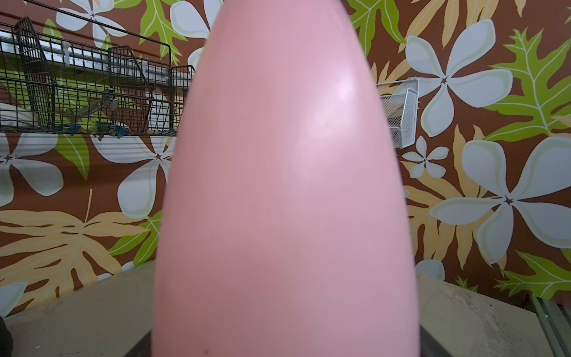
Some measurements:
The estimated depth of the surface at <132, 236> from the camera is 54.6 centimetres.
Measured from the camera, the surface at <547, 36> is 44.5 centimetres away.
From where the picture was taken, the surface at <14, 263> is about 40.0 centimetres away.
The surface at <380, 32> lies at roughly 61.6 centimetres from the camera.
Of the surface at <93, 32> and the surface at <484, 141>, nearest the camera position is the surface at <93, 32>.
